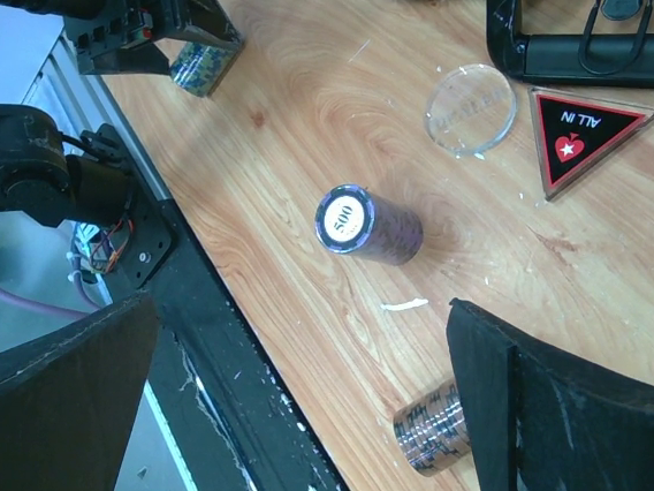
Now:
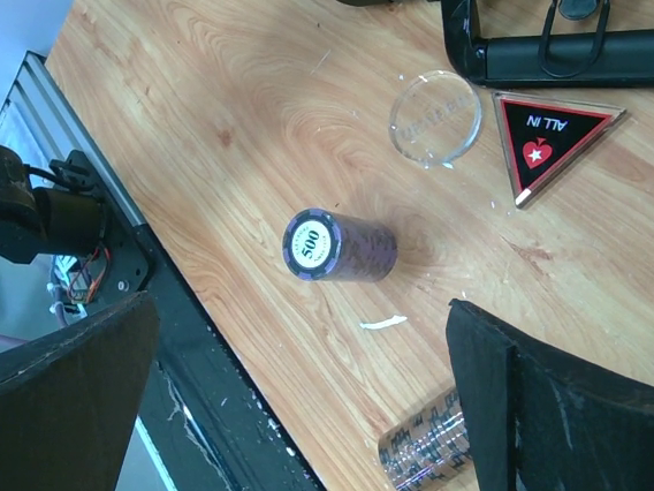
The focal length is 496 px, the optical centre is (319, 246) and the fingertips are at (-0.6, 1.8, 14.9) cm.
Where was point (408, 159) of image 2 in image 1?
[440, 148]
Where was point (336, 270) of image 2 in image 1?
[367, 245]
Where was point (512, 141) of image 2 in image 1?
[545, 135]
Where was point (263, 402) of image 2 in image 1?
[276, 378]
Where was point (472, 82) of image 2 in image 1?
[510, 76]
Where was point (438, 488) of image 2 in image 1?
[449, 464]
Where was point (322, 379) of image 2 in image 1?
[339, 357]
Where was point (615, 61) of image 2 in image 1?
out of view
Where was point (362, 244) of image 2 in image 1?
[392, 223]
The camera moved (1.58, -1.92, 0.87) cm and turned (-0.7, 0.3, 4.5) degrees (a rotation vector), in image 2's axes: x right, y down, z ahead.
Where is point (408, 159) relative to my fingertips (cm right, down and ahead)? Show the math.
Same point in image 1: (440, 148)
Lens distortion: small
With the camera's turn undone = (440, 148) rotated by (0.7, -0.3, -4.5) degrees = (429, 133)
Parallax in y = 133 - 159 = -26 px
Pixels from centre = 133 - 246 = -113 px
Depth = (focal length * move down - pixels from centre * move ahead) / parallax = (496 * (-1.92) - (-113) * 0.87) / (-26) = (-952.32 - (-98.31)) / (-26) = -854.01 / (-26) = 32.8 cm
Right of the camera = (x - centre x) * depth / focal length = (408 - 319) * 32.8 / 496 = 5.9 cm
Down from the camera = (y - centre y) * depth / focal length = (159 - 246) * 32.8 / 496 = -5.8 cm
From the fingertips = (right, down, depth) - fingertips = (5.9, -5.8, 32.8) - (-0.6, 1.8, 14.9) = (6.5, -7.6, 17.9) cm
If I closed now, would that point be between the fingertips? no
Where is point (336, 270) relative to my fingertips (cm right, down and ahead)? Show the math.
Same point in image 1: (367, 245)
Lens distortion: small
With the camera's turn undone = (367, 245) rotated by (0.7, -0.3, -4.5) degrees = (364, 235)
Parallax in y = 235 - 270 = -35 px
Pixels from centre = 235 - 246 = -11 px
Depth = (focal length * move down - pixels from centre * move ahead) / parallax = (496 * (-1.92) - (-11) * 0.87) / (-35) = (-952.32 - (-9.57)) / (-35) = -942.75 / (-35) = 26.9 cm
Right of the camera = (x - centre x) * depth / focal length = (336 - 319) * 26.9 / 496 = 0.9 cm
Down from the camera = (y - centre y) * depth / focal length = (270 - 246) * 26.9 / 496 = 1.3 cm
From the fingertips = (right, down, depth) - fingertips = (0.9, 1.3, 26.9) - (-0.6, 1.8, 14.9) = (1.5, -0.5, 12.0) cm
If I closed now, would that point be between the fingertips? no
